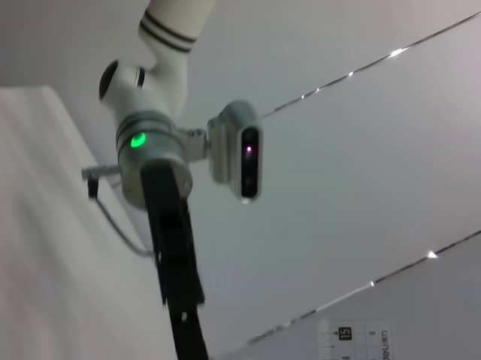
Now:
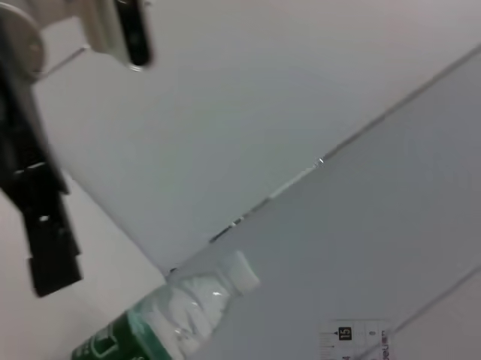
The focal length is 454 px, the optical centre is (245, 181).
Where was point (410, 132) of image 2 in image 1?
[463, 273]
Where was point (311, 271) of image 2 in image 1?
out of view
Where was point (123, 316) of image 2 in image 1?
out of view
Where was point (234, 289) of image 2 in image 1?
out of view
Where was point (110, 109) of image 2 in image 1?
[193, 203]
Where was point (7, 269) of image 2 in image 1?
[101, 336]
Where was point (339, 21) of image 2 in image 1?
[406, 161]
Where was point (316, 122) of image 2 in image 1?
[373, 245]
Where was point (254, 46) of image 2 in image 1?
[326, 171]
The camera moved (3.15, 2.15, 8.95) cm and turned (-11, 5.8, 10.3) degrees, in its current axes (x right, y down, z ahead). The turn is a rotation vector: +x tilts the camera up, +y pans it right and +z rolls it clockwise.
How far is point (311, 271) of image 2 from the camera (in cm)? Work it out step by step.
In image 1: out of view, so can't triangulate
Estimated depth ~ 66.1 cm
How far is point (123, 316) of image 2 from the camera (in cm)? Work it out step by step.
In image 1: out of view, so can't triangulate
Estimated depth ~ 36.0 cm
